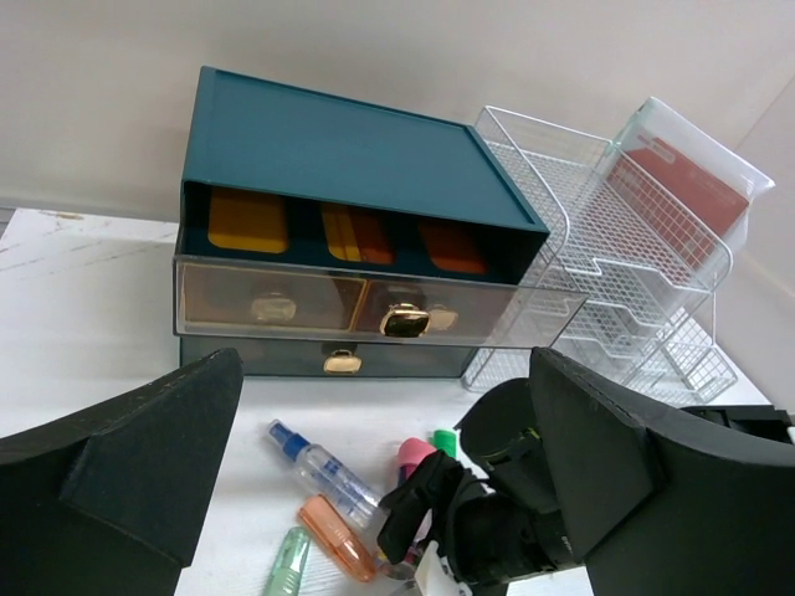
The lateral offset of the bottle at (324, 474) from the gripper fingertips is 2.5 in to the left.
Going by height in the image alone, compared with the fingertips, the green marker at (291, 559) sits lower.
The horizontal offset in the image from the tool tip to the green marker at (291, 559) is 3.3 in to the left.
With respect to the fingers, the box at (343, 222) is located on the left.
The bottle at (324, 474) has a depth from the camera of 17.4 in.
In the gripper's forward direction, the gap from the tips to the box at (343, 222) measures 12.0 in.
